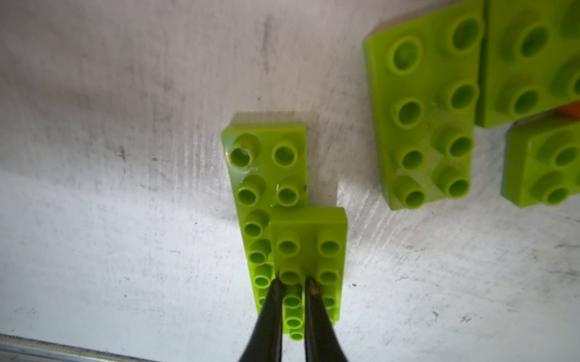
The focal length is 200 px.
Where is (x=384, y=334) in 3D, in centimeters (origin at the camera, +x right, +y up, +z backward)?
(6.9, -10.7, -15.0)

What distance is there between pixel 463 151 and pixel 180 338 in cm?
20.4

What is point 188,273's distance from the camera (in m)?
0.121

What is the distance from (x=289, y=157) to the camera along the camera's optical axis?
0.078 m

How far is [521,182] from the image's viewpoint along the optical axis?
84mm

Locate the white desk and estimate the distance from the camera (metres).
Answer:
(126,219), 0.104 metres

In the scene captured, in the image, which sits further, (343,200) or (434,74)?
(343,200)

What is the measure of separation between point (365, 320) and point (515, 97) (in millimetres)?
142

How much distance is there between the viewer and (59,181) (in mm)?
95

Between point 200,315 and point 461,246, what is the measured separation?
168 mm

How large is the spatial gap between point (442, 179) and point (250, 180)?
0.248 ft

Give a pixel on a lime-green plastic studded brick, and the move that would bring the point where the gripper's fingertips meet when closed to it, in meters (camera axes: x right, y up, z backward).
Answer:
(309, 231), offset (0.007, 0.031, 0.013)

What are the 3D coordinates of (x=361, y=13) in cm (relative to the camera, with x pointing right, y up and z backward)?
(2.4, 5.3, -7.0)

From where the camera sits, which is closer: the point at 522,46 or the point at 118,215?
the point at 522,46

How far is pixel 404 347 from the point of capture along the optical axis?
157mm

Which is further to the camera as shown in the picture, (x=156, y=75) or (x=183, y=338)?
(x=183, y=338)

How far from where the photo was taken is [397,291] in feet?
0.426

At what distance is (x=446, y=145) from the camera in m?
0.073

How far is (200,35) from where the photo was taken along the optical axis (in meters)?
0.072
